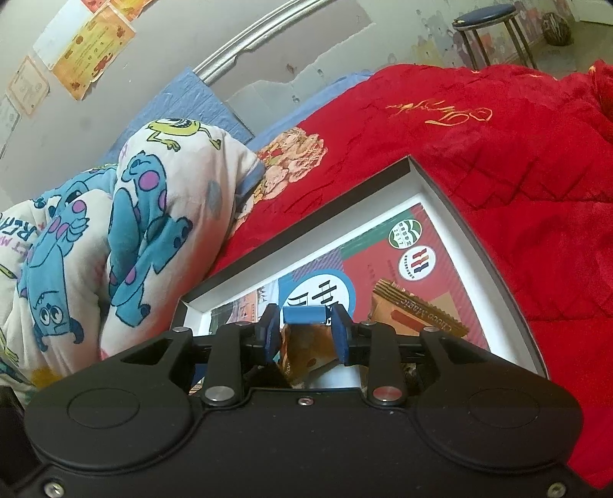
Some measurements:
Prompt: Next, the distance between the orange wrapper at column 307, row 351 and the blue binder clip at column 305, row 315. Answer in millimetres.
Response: about 55 millimetres

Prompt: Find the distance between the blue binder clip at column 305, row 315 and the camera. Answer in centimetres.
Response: about 13.9 centimetres

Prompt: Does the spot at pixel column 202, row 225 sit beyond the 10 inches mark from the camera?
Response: yes

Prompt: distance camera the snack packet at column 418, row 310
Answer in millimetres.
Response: about 139 millimetres

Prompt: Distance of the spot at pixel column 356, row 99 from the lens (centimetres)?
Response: about 53.4 centimetres

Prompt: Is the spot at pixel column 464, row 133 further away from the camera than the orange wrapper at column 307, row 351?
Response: yes

